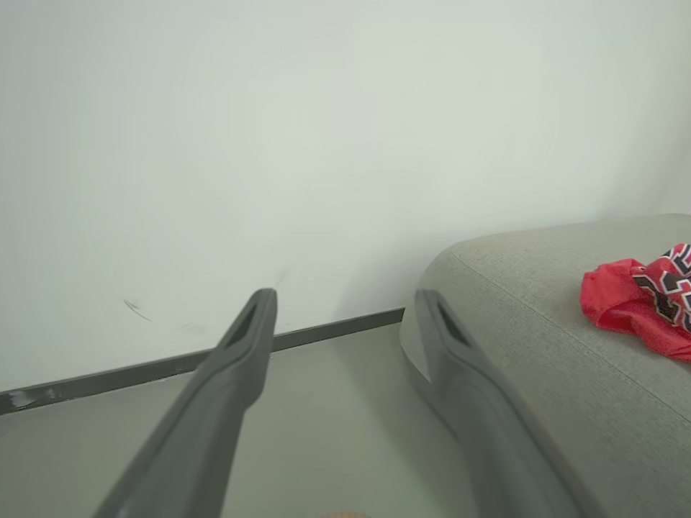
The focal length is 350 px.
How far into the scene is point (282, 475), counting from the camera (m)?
0.583 metres
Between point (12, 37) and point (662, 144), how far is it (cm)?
165.9 centimetres
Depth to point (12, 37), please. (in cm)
42.5 centimetres
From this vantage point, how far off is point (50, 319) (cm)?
58.8 centimetres
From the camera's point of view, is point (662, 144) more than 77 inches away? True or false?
False
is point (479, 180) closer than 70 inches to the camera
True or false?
True
